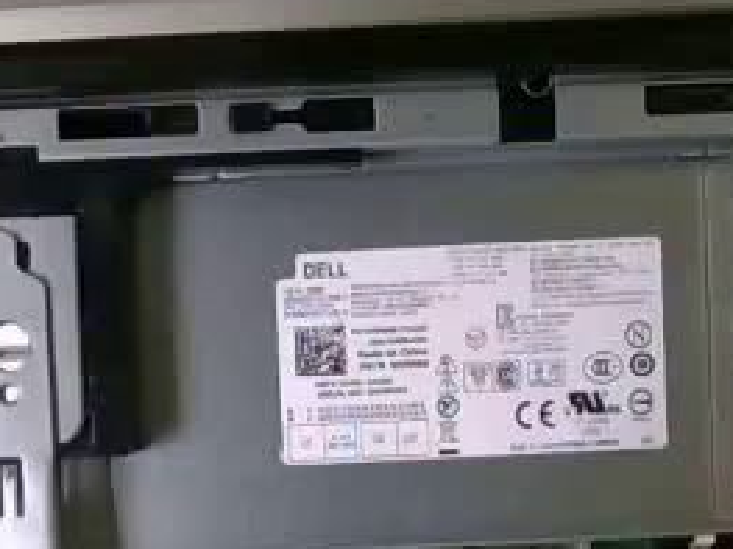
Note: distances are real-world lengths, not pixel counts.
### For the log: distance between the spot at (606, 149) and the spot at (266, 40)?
About 70 mm

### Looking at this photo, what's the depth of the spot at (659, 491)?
About 225 mm

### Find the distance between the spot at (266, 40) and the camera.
About 215 mm

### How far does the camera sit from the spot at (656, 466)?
About 225 mm

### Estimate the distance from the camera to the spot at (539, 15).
About 386 mm

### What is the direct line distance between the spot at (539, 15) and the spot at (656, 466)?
About 203 mm

